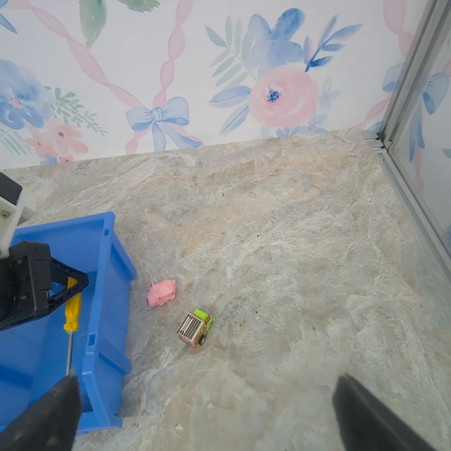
sideways offset of the screwdriver located at [74, 303] from fingertips (inches) = left 6.4
the small toy truck located at [194, 328] side relative to gripper (left/right) = left
the pink pig toy located at [160, 291] left or right of hand = left
